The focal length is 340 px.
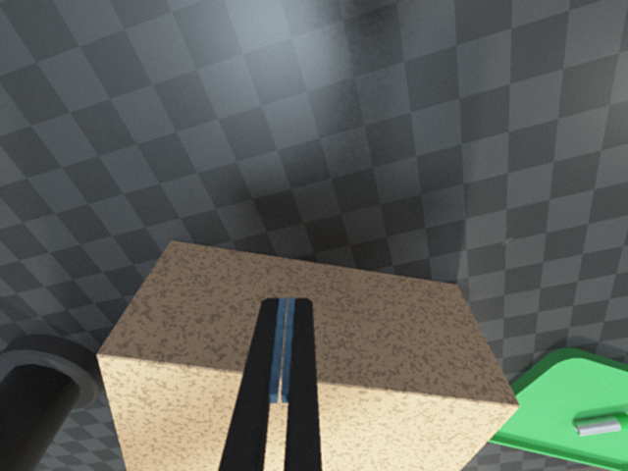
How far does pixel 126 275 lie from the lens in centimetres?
25.8

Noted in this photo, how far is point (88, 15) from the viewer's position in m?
0.167

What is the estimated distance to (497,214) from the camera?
0.743 ft

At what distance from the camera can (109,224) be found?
0.766 ft

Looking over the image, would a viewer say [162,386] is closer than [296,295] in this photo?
Yes

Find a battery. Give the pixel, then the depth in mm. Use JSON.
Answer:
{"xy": [601, 424], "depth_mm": 345}

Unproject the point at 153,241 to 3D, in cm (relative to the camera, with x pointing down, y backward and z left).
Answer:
(0.5, -24.1, 11.5)

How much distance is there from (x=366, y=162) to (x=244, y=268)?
0.107 m

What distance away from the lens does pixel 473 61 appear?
0.176 m

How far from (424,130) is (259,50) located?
0.102 metres

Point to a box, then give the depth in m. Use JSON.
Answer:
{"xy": [371, 362], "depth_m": 0.184}

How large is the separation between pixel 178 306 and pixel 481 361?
18.0 centimetres

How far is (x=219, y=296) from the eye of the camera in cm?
20.3

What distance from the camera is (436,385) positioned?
0.180 m

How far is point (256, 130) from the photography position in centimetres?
19.7

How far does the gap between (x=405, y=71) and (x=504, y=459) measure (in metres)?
0.474

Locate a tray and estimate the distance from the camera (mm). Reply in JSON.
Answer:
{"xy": [568, 404], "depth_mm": 343}

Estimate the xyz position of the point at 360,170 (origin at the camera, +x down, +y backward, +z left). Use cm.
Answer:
(-4.1, -21.0, -2.9)

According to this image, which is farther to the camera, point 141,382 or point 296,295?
point 296,295
